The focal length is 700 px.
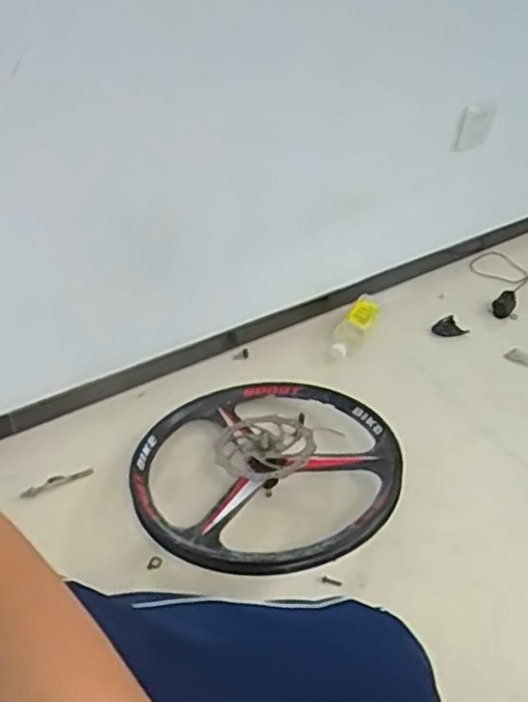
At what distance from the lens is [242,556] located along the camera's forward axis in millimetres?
917

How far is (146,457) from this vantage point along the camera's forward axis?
3.641ft

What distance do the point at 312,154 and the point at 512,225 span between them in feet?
3.141

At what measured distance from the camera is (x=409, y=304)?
1.531m

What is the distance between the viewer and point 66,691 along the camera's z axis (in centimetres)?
28.4

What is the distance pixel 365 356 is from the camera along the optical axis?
53.47 inches

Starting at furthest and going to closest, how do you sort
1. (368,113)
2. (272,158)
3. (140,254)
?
(140,254) → (272,158) → (368,113)

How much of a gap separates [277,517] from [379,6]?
2.578 ft

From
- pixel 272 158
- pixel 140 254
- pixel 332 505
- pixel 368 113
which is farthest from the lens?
pixel 140 254

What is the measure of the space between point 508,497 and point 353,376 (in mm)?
358

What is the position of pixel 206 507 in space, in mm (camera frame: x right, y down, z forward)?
(-92, 250, 1110)

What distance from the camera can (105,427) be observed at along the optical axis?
1.198 m

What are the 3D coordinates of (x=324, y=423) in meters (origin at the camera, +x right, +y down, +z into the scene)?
(0.106, 0.127, 1.221)

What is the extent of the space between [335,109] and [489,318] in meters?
0.740

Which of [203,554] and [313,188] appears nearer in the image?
[203,554]

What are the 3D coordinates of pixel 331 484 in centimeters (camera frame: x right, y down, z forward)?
(11.2, 22.1, 114.3)

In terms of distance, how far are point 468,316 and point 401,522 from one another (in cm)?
52.7

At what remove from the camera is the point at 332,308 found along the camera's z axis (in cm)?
146.0

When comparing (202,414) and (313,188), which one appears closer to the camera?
(313,188)

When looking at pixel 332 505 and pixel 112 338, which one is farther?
pixel 112 338

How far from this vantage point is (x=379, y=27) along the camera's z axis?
0.662 metres

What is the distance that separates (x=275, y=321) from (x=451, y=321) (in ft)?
1.225

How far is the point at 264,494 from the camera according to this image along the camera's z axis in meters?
1.114
